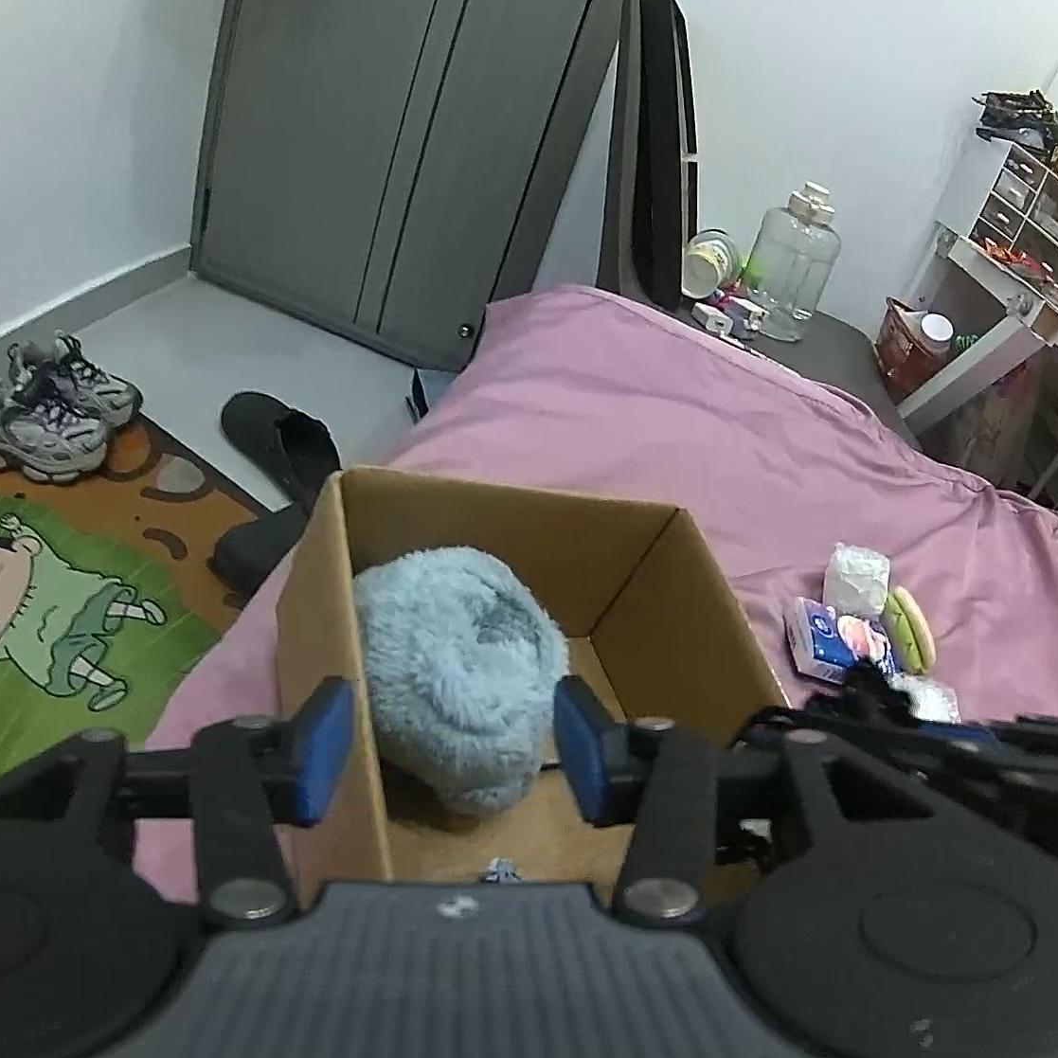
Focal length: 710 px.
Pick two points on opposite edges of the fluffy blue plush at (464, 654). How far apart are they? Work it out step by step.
Actual size: about 9.8 cm
Opposite edges: (450, 549), (487, 812)
Apparent size = sqrt((487 - 450)^2 + (812 - 549)^2) = 266 px
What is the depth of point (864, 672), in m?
0.162
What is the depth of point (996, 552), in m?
0.535
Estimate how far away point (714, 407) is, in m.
0.570
